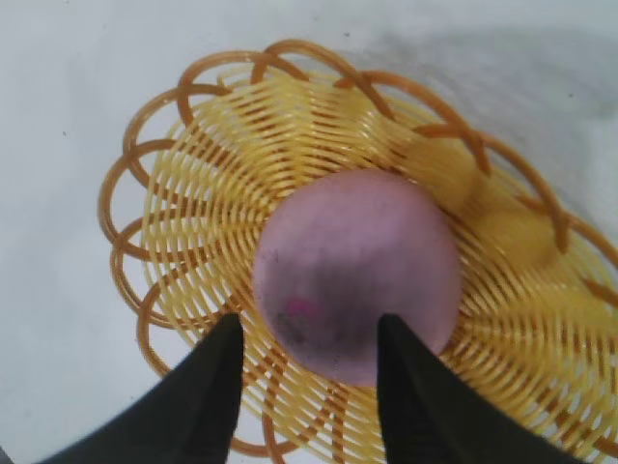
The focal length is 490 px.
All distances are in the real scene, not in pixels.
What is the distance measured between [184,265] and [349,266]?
70mm

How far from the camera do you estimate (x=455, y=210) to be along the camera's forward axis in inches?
5.63

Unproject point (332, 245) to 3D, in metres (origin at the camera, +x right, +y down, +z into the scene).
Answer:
(0.005, 0.006, 0.127)

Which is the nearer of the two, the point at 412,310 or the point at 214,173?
the point at 412,310

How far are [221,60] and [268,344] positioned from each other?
0.096 m

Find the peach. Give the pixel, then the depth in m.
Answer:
(357, 262), 0.124 m

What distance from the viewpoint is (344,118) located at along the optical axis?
143mm

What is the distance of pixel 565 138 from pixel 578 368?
6.6 centimetres

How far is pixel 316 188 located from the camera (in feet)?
0.457

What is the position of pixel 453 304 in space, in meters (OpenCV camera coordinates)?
(0.038, 0.023, 0.134)

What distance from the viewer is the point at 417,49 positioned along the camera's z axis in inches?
6.18

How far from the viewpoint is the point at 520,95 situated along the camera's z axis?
0.491 feet

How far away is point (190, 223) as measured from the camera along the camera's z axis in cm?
17.0

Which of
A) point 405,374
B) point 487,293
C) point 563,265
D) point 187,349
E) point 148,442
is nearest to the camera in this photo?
point 148,442

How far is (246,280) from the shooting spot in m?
0.176

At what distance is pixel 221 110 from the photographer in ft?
0.492

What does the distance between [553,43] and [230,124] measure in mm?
98

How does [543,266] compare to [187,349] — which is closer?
[543,266]
